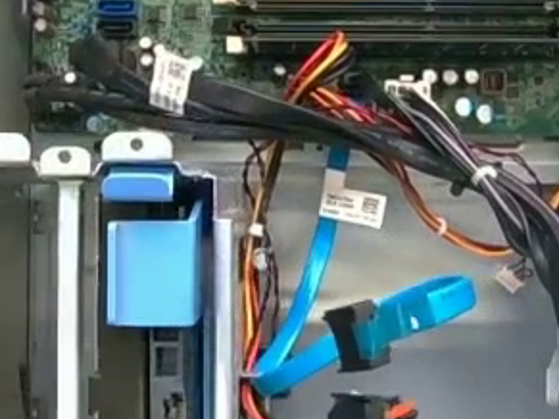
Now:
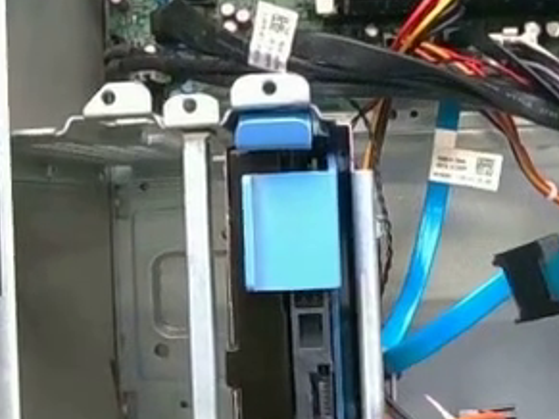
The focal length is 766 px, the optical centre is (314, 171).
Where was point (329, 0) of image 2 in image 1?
[238, 41]
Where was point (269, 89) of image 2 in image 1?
[137, 145]
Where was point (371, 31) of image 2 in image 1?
[279, 70]
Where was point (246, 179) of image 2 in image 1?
[112, 225]
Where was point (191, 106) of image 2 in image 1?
[66, 157]
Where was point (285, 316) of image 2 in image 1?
[144, 347]
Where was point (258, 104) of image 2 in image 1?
[126, 159]
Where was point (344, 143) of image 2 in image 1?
[209, 194]
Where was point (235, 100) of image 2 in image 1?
[105, 155]
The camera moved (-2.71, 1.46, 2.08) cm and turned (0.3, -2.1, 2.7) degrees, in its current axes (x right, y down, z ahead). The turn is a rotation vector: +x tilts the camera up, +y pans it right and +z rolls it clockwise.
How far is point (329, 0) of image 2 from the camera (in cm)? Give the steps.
Match in image 1: (238, 41)
Lens distortion: small
Corrected for the turn = (238, 41) rotated by (-0.3, 2.1, -2.7) degrees = (260, 49)
Parallax in x = 260 - 329 = -69 px
Pixels from centre = 260 - 314 = -54 px
Depth = (focal length · move right - pixels from centre · move ahead) / parallax = (766 · (-2.71) - (-54) · 2.08) / (-69) = (-2075.86 - (-112.32)) / (-69) = -1963.54 / (-69) = 28.5 cm
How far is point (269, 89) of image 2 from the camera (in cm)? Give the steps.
Match in image 1: (137, 145)
Lens distortion: small
Corrected for the turn = (137, 145) rotated by (-0.3, 2.1, -2.7) degrees = (165, 157)
Parallax in x = 165 - 269 = -104 px
Pixels from centre = 165 - 314 = -149 px
Depth = (focal length · move right - pixels from centre · move ahead) / parallax = (766 · (-2.71) - (-149) · 2.08) / (-104) = (-2075.86 - (-309.92)) / (-104) = -1765.94 / (-104) = 17.0 cm
